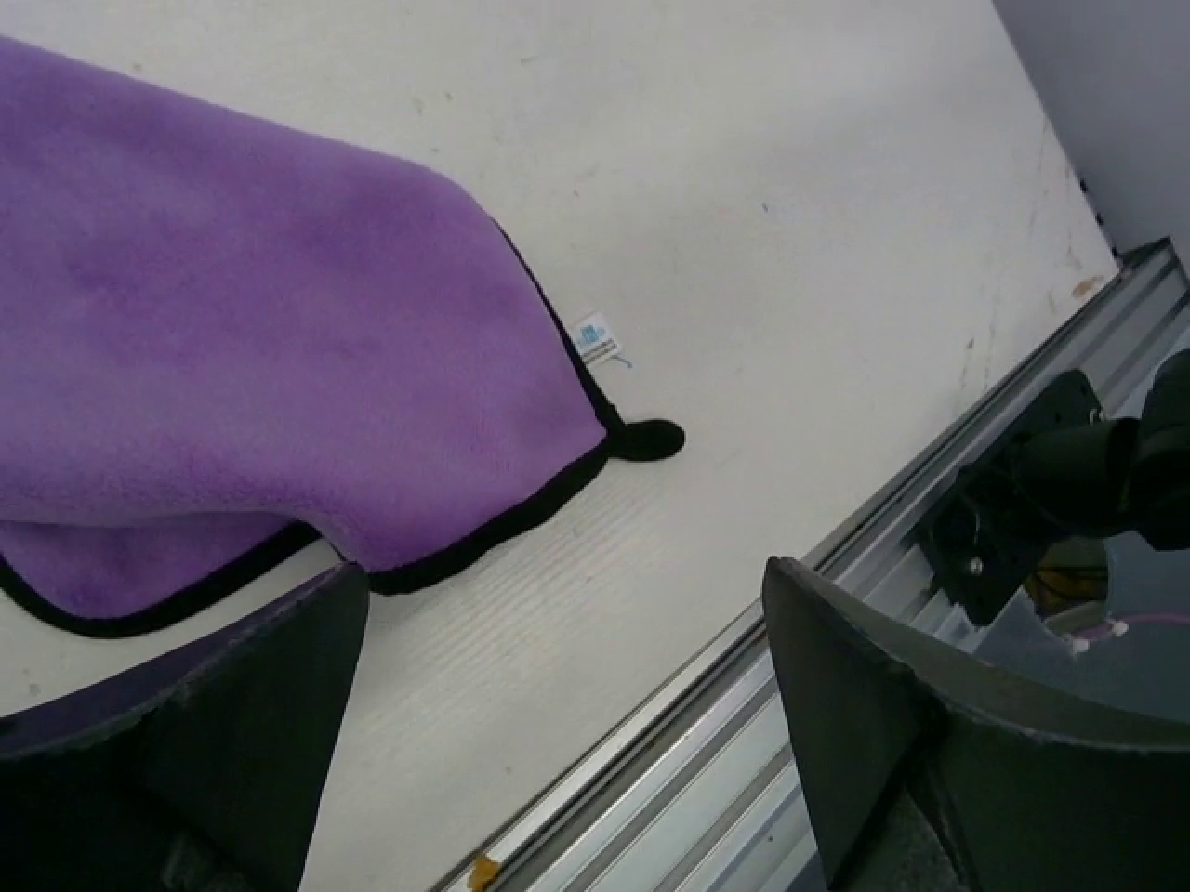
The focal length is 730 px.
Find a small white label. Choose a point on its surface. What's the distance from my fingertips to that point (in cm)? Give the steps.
Where the fingertips would meet: at (566, 571), depth ≈ 14.8 cm
Small white label: at (597, 344), depth ≈ 32.5 cm
Ahead = object depth - fingertip depth = 32.5 - 14.8 = 17.7 cm
Right of the fingertips ≈ 0.4 cm
Down from the fingertips ≈ -7.2 cm
Total distance = √(ahead² + right² + down²) = √(17.7² + 0.4² + (-7.2)²) = 19.1 cm
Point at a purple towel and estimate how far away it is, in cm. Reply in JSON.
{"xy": [279, 342], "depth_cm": 24.6}
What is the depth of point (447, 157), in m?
0.306
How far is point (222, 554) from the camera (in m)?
0.240
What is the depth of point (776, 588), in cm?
14.1
